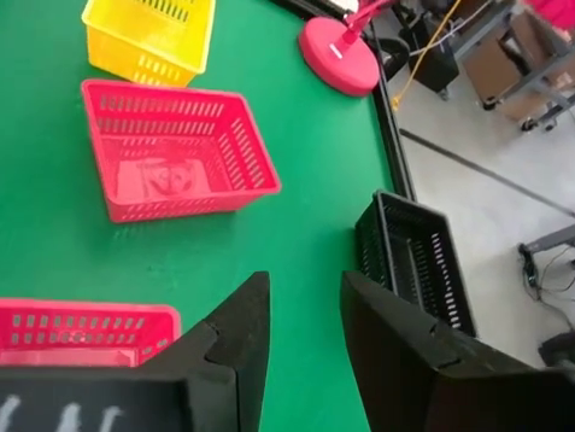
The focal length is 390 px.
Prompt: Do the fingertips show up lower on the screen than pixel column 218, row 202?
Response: Yes.

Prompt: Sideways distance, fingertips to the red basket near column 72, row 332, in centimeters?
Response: About 13.1 centimeters to the left.

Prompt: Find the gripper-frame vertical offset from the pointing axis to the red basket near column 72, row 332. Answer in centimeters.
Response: Move 9.5 centimeters down.

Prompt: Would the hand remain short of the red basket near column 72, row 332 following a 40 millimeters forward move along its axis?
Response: yes

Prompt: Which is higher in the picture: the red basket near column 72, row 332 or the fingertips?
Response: In the picture, the fingertips appear higher than the red basket near column 72, row 332.

